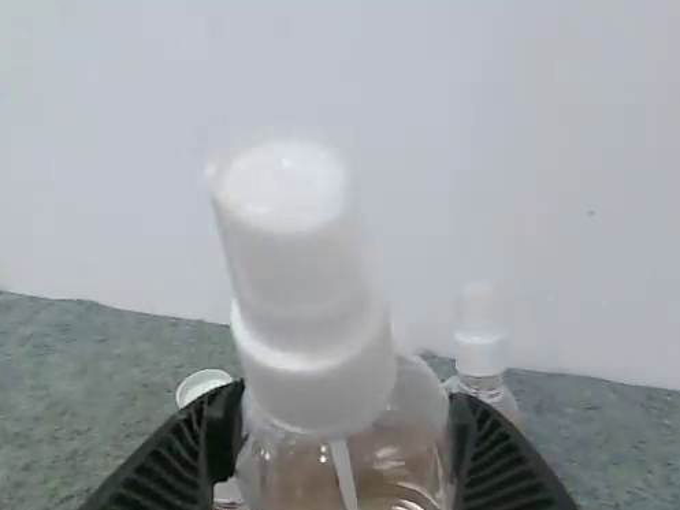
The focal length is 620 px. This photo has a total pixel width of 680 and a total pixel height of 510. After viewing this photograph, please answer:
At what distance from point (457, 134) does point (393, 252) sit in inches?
3.89

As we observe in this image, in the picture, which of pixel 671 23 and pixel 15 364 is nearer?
pixel 671 23

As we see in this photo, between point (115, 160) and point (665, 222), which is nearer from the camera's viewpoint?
point (665, 222)

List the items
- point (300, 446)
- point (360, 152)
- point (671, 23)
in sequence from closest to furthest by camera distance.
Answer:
point (300, 446)
point (671, 23)
point (360, 152)

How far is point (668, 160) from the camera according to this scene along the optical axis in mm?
376

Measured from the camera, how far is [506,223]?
0.421 meters

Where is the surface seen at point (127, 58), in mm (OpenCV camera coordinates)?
(-151, -140, 451)

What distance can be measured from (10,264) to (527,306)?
1.432ft

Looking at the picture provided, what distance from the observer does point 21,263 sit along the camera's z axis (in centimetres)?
54.4

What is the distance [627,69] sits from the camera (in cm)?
36.3

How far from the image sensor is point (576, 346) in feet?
1.459

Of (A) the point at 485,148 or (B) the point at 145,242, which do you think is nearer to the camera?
(A) the point at 485,148

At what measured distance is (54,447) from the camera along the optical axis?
36.2cm

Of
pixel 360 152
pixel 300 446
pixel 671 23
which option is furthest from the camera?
pixel 360 152

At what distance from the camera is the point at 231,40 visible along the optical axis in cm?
42.4

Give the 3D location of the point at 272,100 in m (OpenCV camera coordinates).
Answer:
(-0.046, -0.107, 0.435)

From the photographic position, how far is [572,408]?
0.408 m

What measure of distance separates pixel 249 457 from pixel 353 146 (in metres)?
0.332

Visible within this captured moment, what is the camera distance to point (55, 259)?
53.5 centimetres

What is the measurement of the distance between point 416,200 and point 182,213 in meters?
0.188

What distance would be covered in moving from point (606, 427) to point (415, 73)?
0.849ft

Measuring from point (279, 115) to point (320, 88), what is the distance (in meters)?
0.037

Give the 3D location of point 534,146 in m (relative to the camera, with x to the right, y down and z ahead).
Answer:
(0.124, -0.069, 0.394)
